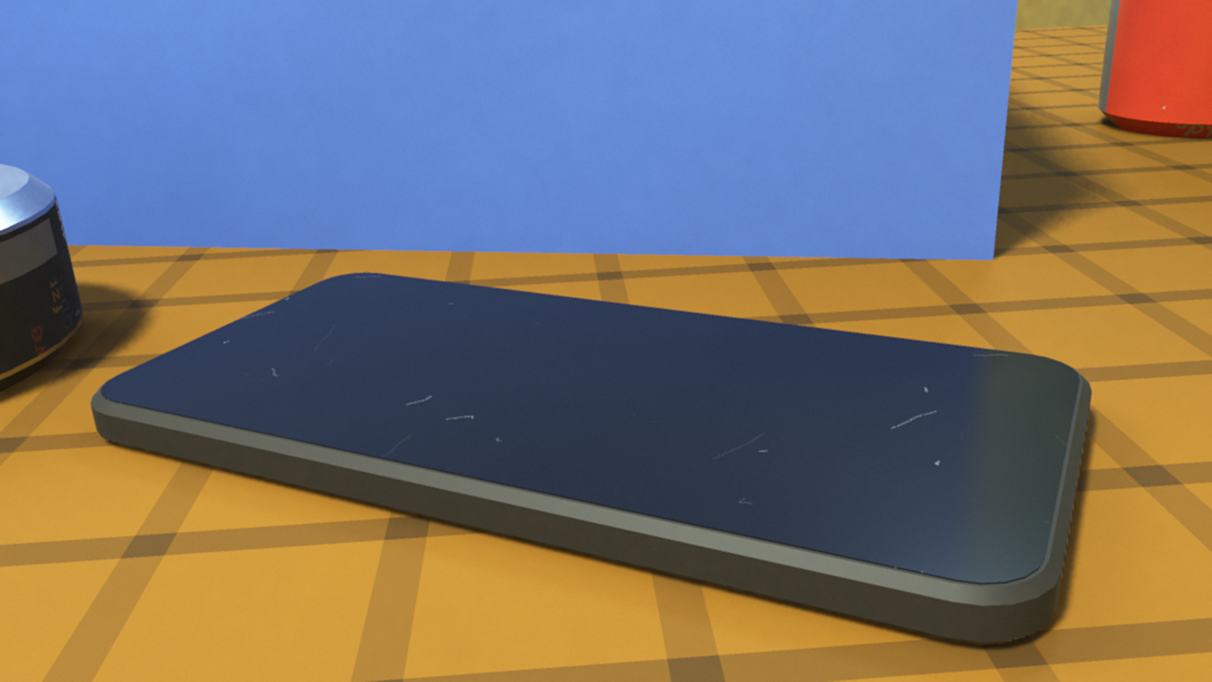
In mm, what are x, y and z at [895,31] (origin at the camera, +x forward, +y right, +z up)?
(245, 65, 70)

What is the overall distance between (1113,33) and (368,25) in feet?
0.882

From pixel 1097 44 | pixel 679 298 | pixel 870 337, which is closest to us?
pixel 870 337

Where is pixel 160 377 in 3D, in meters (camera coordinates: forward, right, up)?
(0.191, -0.079, -0.006)

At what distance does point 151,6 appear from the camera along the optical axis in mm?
276

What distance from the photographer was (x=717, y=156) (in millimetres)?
263

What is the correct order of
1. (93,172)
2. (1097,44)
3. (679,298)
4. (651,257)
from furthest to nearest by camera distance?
(1097,44)
(93,172)
(651,257)
(679,298)

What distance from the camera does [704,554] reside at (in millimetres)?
137

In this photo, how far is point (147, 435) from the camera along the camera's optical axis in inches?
7.04

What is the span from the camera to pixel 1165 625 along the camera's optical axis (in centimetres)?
12.9

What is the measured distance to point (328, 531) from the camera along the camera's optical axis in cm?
15.6

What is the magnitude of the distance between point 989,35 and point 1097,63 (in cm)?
35.1

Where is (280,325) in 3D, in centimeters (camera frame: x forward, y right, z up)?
(21.4, -6.4, 0.3)

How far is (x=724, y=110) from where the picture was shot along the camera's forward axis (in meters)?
0.258

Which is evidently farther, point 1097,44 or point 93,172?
point 1097,44

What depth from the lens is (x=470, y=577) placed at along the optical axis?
0.144 meters

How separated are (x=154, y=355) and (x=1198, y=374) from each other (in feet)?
0.662

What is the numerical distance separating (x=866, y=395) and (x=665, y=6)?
0.397 feet

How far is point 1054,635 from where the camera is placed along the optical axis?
128mm

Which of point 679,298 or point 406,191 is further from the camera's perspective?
point 406,191

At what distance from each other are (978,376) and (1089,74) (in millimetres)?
400

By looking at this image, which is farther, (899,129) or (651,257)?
(651,257)

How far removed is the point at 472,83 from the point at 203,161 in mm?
79
